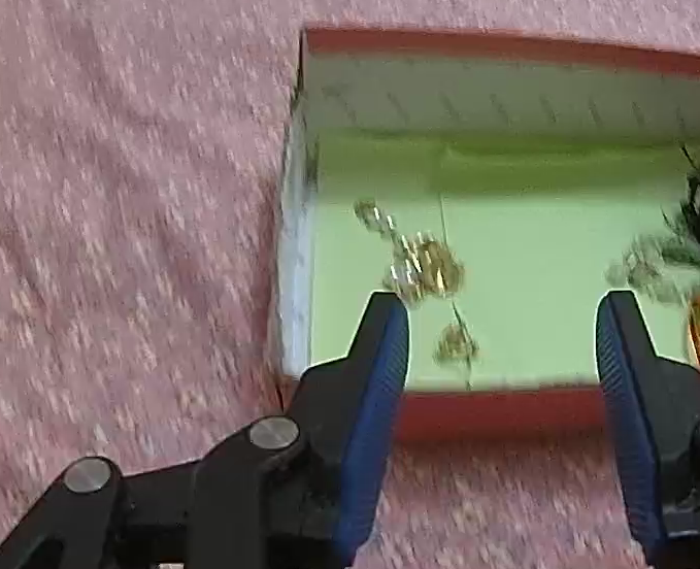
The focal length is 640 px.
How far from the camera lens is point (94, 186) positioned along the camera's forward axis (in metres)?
0.32

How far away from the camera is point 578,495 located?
220 mm

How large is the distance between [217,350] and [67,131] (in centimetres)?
18.6

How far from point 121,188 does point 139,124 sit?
0.213 feet

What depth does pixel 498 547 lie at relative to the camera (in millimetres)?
210

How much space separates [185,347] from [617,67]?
24.3 centimetres

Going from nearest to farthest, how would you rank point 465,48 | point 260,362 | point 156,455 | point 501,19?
point 156,455
point 260,362
point 465,48
point 501,19

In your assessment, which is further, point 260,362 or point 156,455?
point 260,362

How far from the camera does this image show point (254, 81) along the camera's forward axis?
38.1 centimetres

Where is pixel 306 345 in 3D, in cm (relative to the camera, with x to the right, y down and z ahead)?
(-1.8, 2.5, 26.0)

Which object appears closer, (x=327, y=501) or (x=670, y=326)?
(x=327, y=501)

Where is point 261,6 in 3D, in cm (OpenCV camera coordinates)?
(-7.3, -20.3, 44.0)

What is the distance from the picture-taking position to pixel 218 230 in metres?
0.29

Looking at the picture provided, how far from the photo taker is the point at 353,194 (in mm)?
323

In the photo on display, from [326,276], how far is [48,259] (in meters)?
0.14

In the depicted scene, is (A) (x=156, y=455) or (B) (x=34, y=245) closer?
(A) (x=156, y=455)

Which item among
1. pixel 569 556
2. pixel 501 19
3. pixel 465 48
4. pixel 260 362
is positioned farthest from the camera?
pixel 501 19

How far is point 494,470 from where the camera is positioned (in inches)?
8.93

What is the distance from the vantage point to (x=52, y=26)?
43.3 cm

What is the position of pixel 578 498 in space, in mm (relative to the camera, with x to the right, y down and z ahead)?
(81, 84, 219)

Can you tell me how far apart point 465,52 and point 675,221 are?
0.486 feet

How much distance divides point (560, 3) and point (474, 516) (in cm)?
41.1

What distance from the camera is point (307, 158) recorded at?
0.33m
